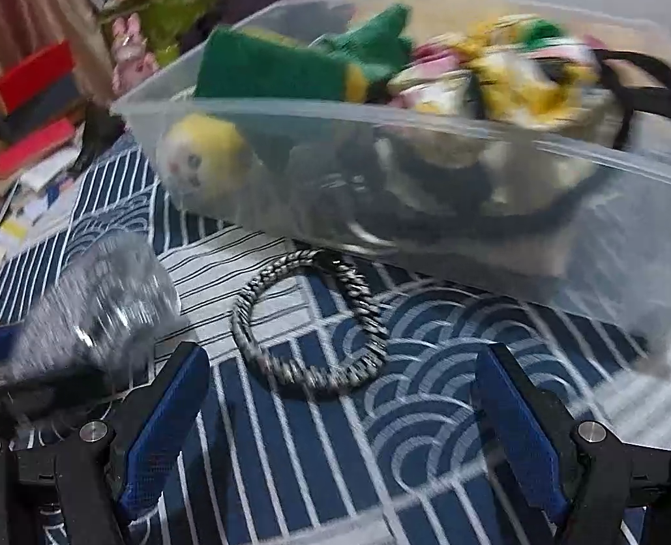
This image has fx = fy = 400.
Q1. The surface at (588, 500) nearer to the lens than the blue patterned cloth at (450, 433)? Return a boolean.
A1. true

Q2. Now find how far the surface at (595, 431) is from the blue patterned cloth at (450, 433). Measure in centimetres.
A2. ~4.9 cm

Q3. Depth-wise, how much farther is the surface at (354, 482) than the surface at (488, 173) in centimetres?
A3. ~2.2 cm

